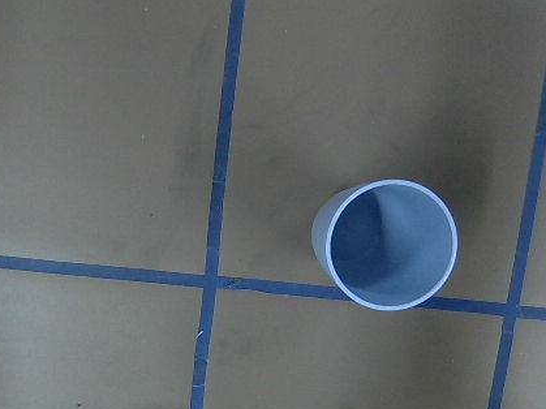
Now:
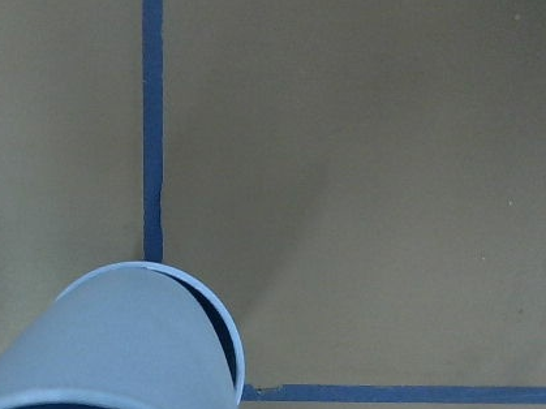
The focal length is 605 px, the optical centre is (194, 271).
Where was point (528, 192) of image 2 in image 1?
[155, 130]
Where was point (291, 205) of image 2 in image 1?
out of view
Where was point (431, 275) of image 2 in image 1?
[90, 183]
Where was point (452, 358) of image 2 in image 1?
[105, 245]
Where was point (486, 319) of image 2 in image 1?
[128, 218]
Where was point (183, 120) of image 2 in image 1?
out of view
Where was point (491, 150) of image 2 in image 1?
[129, 98]
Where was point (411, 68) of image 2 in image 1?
[75, 37]
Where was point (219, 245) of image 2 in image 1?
out of view
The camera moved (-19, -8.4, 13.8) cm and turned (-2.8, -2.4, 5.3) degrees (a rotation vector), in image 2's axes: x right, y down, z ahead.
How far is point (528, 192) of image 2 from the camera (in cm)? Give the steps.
In image 1: (155, 130)
Lens distortion: small
Without the rotation = (155, 130) rotated by (2.8, 2.4, -5.3) degrees = (166, 102)
Disparity in x = 166 - 528 = -362 px
Pixels from centre = 166 - 194 = -28 px
Depth = (focal length · move right - pixels from centre · move ahead) / disparity = (605 · (-19) - (-28) · 13.8) / (-362) = (-11495 - (-386.4)) / (-362) = -11108.6 / (-362) = 30.7 cm
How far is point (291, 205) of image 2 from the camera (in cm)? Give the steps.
In image 1: out of view, so can't triangulate
Depth ≈ 31.0 cm
